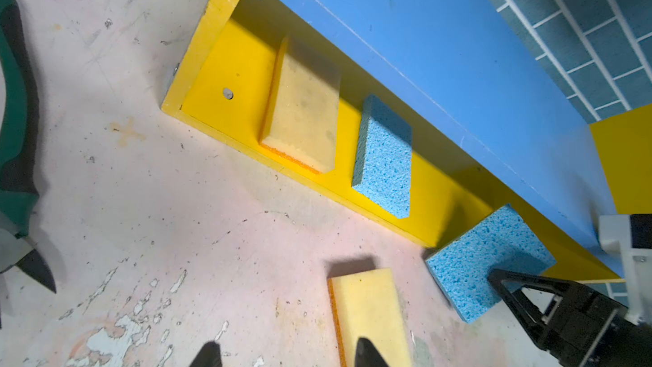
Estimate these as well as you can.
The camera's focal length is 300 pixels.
Which has the larger depth value, the light blue sponge or the shelf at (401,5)?
The light blue sponge sits farther back.
Please tell me how long the light blue sponge is.
I'd put the light blue sponge at 11.9 cm.
What distance is there between the shelf and the light blue sponge at (382,159)?
Somewhere around 16.9 cm.
